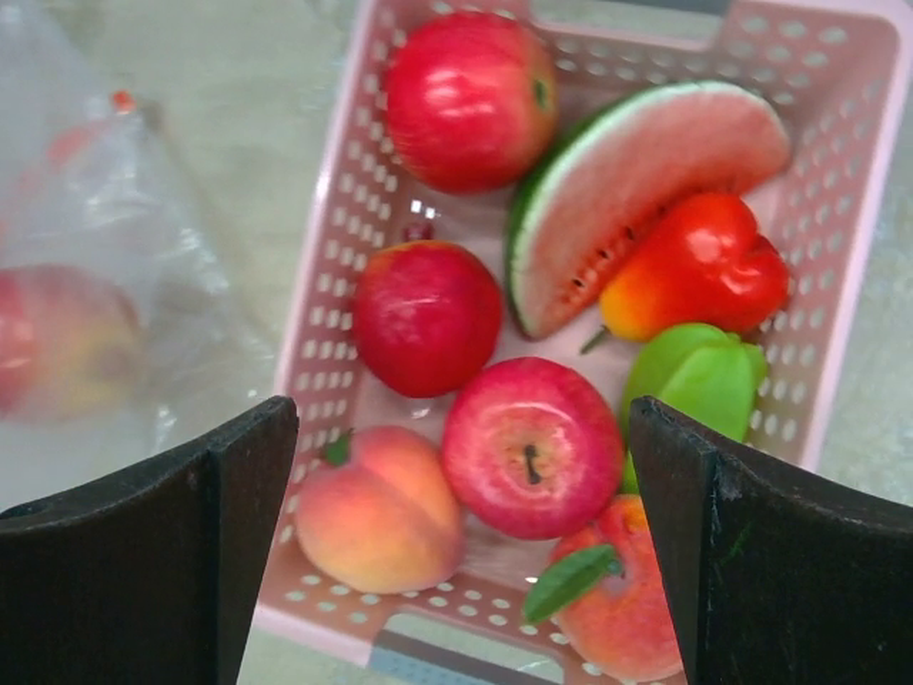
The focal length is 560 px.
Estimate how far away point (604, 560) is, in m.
0.227
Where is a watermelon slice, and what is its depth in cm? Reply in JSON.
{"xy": [628, 186], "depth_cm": 24.5}
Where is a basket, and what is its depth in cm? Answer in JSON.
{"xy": [845, 171], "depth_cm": 21.6}
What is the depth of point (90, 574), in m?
0.068
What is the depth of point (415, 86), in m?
0.232
